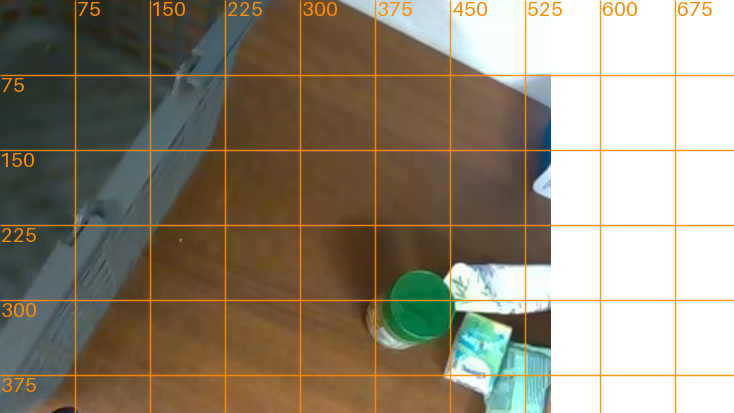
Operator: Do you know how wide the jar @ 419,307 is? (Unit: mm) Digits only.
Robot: 63
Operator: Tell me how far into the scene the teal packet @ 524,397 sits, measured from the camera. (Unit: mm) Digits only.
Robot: 545
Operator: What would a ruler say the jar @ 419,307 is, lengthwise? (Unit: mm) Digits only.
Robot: 91
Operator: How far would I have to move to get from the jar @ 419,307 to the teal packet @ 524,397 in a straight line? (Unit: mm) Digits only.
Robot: 155
